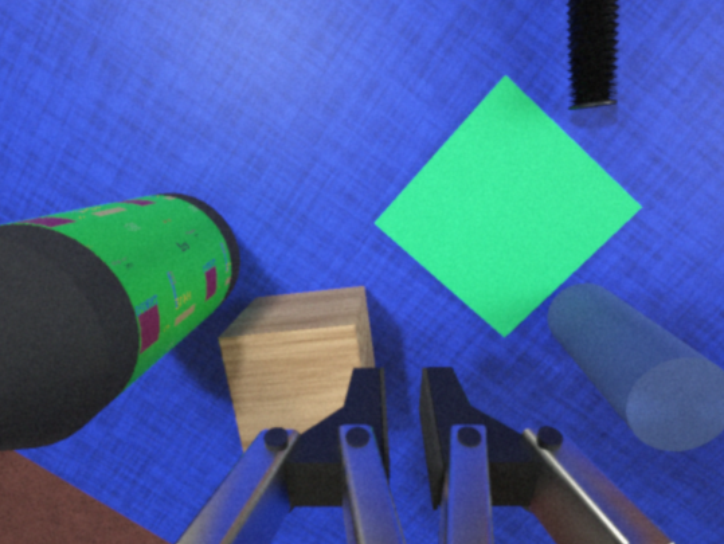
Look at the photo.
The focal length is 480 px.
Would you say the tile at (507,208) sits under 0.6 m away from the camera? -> yes
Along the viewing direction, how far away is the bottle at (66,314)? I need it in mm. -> The camera is 129 mm from the bottle at (66,314).
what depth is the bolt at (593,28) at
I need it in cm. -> Looks like 19.2 cm.
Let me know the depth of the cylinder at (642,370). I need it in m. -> Its depth is about 0.161 m.
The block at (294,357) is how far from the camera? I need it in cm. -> 20.1 cm.
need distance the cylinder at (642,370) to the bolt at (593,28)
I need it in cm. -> They're about 13.3 cm apart.
